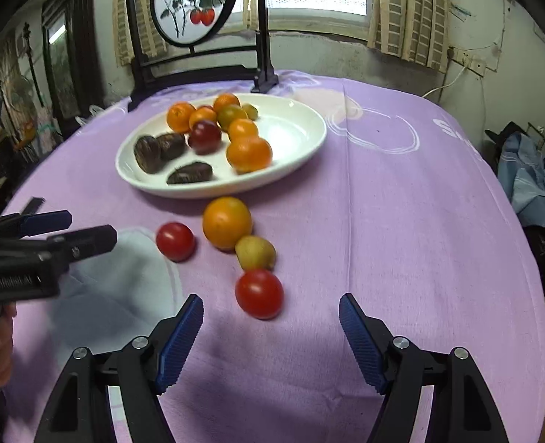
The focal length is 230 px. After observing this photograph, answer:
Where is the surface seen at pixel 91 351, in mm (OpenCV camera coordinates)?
(-137, 94, 109)

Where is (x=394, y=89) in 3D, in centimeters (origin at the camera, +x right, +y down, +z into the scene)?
(55.6, -62.1, 81.3)

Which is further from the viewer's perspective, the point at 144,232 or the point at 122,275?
the point at 144,232

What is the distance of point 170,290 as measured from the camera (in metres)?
0.149

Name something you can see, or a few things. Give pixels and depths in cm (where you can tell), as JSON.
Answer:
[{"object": "small yellow-green fruit", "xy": [256, 252], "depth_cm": 14.4}, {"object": "white plate", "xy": [308, 141]}, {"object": "dark red plum", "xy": [204, 136], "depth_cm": 23.8}, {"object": "round painted screen", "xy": [187, 13]}]

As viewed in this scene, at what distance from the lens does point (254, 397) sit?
0.101 m

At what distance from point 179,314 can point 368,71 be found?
3.666 feet

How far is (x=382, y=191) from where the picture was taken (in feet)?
0.677

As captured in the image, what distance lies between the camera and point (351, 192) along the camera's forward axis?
20.8cm

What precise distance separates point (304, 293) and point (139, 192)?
0.201 meters

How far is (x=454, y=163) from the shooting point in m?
0.243

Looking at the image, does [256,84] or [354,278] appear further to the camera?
[256,84]

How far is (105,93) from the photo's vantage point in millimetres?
1087

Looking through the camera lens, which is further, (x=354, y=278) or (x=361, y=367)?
(x=354, y=278)

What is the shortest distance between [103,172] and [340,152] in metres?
0.323

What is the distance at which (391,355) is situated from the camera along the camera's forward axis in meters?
0.065

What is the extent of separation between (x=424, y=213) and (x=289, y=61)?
1.005m

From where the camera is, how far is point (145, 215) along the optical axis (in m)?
0.198
